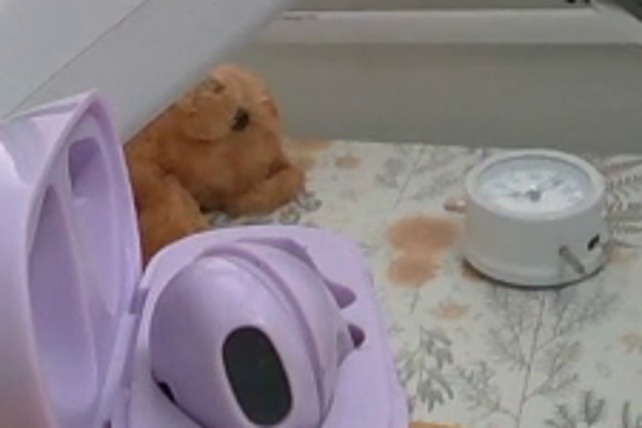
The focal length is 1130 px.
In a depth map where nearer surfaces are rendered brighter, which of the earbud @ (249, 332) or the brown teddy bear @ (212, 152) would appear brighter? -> The earbud.
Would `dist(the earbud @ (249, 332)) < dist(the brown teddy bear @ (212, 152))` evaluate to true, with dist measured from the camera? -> Yes.
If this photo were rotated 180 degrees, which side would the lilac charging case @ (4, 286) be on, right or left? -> Right.
